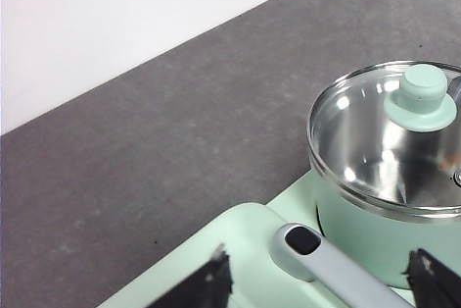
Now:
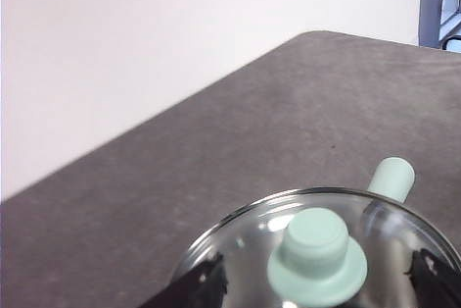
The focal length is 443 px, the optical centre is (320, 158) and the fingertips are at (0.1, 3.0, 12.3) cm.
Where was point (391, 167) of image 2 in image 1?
out of view
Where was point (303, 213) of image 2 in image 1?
[416, 66]
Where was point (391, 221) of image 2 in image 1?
out of view
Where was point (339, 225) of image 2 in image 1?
[441, 76]
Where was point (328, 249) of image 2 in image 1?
[432, 91]
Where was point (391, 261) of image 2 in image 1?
out of view
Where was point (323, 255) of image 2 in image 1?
[428, 94]
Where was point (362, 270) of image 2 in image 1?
[452, 114]
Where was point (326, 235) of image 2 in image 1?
[432, 80]
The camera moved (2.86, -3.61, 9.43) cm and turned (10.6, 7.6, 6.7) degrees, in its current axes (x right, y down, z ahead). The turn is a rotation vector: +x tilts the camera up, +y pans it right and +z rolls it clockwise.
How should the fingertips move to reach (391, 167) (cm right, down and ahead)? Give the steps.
Match in image 1: out of view, so can't triangulate
Depth by eye ≈ 35.1 cm
Right of the camera = (x − centre x) × depth / focal length = (391 − 320) × 35.1 / 443 = 5.6 cm
Down from the camera = (y − centre y) × depth / focal length = (167 − 158) × 35.1 / 443 = 0.7 cm
Offset = (right, down, depth) − fingertips = (5.6, 0.7, 35.1) − (0.1, 3.0, 12.3) = (5.5, -2.3, 22.8) cm
Between the fingers? no
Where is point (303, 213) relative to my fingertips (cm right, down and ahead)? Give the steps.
Match in image 1: (416, 66)
Lens distortion: small
With the camera's turn undone = (416, 66) rotated by (-10.6, -7.6, -6.7) degrees = (348, 143)
Parallax in y = 143 − 213 = -70 px
Pixels from centre = 143 − 158 = -15 px
Depth = (focal length × move down − pixels from centre × move ahead) / parallax = (443 × (-3.61) − (-15) × 9.43) / (-70) = (-1599.23 − (-141.45)) / (-70) = -1457.78 / (-70) = 20.8 cm
Right of the camera = (x − centre x) × depth / focal length = (303 − 320) × 20.8 / 443 = -0.8 cm
Down from the camera = (y − centre y) × depth / focal length = (213 − 158) × 20.8 / 443 = 2.6 cm
Offset = (right, down, depth) − fingertips = (-0.8, 2.6, 20.8) − (0.1, 3.0, 12.3) = (-0.9, -0.4, 8.5) cm
Between the fingers? no
